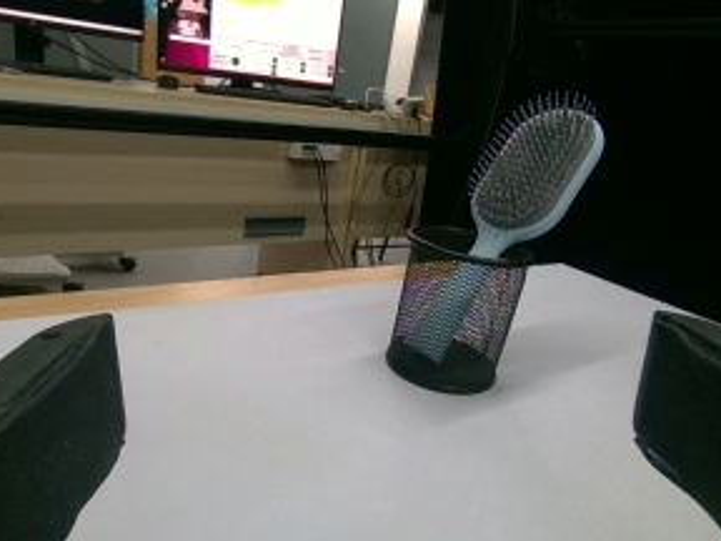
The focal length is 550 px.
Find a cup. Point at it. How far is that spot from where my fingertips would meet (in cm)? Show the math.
Where the fingertips would meet: pixel (365, 336), depth: about 11.4 cm
Cup: pixel (459, 294), depth: about 35.9 cm
Ahead = object depth - fingertip depth = 35.9 - 11.4 = 24.5 cm
Right of the fingertips: about 8.3 cm
Down from the fingertips: about -1.2 cm
Distance = sqrt(ahead^2 + right^2 + down^2) = sqrt(24.5^2 + 8.3^2 + (-1.2)^2) = 25.9 cm
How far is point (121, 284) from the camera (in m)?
1.997
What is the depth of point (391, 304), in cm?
53.1
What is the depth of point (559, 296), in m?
0.616
